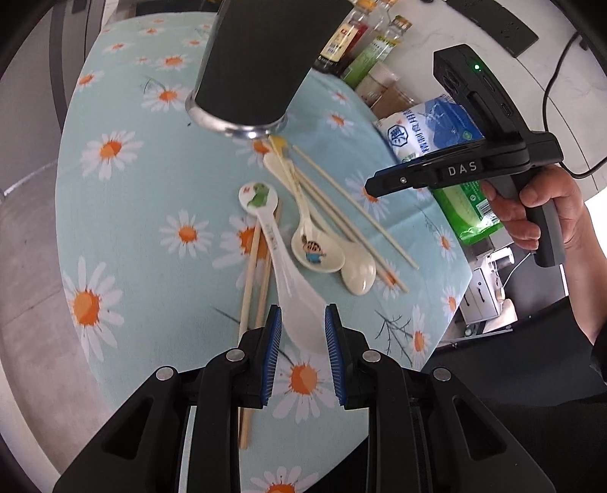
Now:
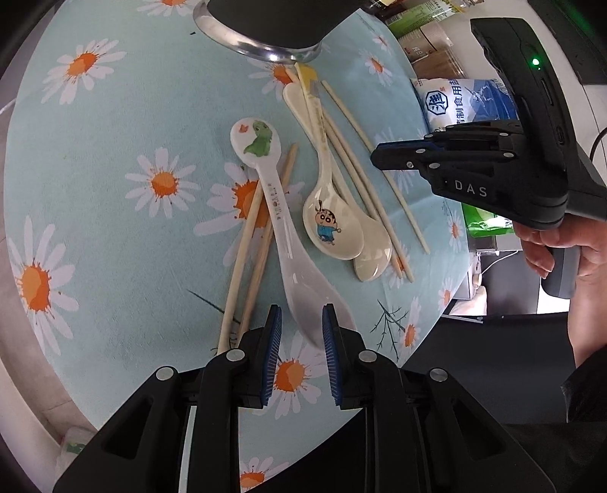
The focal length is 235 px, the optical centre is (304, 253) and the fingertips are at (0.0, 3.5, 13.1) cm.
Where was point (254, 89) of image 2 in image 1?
[242, 162]
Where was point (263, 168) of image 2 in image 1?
[262, 214]
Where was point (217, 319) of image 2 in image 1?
[235, 328]
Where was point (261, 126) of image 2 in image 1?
[260, 186]
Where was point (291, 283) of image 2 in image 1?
[286, 296]
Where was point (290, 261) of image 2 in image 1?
[285, 279]
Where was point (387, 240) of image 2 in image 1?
[369, 259]
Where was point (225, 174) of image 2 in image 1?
[230, 225]
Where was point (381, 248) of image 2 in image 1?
[365, 266]
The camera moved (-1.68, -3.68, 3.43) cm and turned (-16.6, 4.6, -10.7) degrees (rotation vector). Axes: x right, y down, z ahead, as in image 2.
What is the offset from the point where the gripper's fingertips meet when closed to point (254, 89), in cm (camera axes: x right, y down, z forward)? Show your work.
In image 1: (242, 162)
Lens distortion: too large to triangulate
Depth by eye ≈ 12.3 cm
Right of the camera ≈ -3.3 cm
Down from the camera ≈ -10.7 cm
From the fingertips = (right, down, depth) - fingertips = (-3.3, -10.7, 12.3) - (0.0, 3.5, 13.1) = (-3.3, -14.2, -0.8) cm
Between the fingers? no
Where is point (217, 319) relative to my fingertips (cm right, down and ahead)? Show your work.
In image 1: (235, 328)
Lens distortion: small
With the camera's turn undone = (235, 328) rotated by (16.6, -4.6, 10.7) degrees = (211, 243)
Parallax in y = 243 - 319 = -76 px
Pixels from centre = 243 - 253 = -10 px
Depth = (focal length × move down - pixels from centre × move ahead) / parallax = (235 × (-3.68) - (-10) × 3.43) / (-76) = (-864.8 - (-34.3)) / (-76) = -830.5 / (-76) = 10.9 cm
Right of the camera ≈ -4.4 cm
Down from the camera ≈ 3.3 cm
From the fingertips = (right, down, depth) - fingertips = (-4.4, 3.3, 10.9) - (0.0, 3.5, 13.1) = (-4.4, -0.2, -2.2) cm
Between the fingers? maybe
